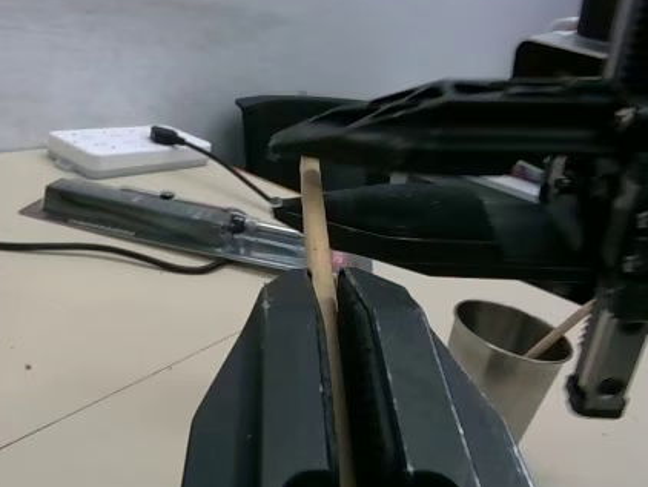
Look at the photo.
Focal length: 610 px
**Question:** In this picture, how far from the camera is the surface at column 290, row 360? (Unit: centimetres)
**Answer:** 7.0

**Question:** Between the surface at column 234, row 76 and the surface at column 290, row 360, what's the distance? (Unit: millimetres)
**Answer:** 894

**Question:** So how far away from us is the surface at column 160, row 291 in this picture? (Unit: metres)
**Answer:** 0.444

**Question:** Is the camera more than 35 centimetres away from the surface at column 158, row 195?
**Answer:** Yes.

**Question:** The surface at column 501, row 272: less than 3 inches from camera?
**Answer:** No.

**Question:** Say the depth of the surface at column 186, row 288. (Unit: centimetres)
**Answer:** 46.0

